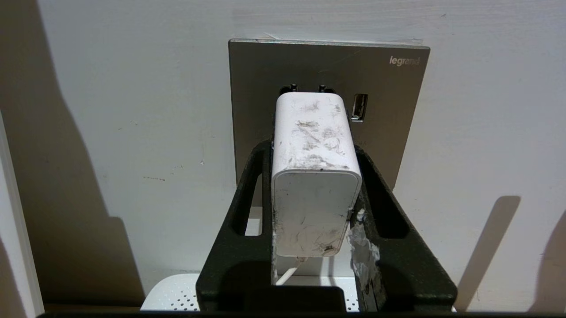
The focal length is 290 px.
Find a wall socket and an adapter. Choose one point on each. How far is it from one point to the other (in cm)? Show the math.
Wall socket: pixel (388, 111), depth ≈ 14.1 cm
Adapter: pixel (315, 176), depth ≈ 9.3 cm
Gap in the image plane ≈ 5.1 cm
Depth gap = 14.1 − 9.3 = 4.8 cm
Total distance = √(gap in the image plane² + depth gap²) = √(5.1² + 4.8²) = 7.0 cm
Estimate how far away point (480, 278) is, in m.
0.201
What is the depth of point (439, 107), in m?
0.146
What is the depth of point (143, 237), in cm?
20.4
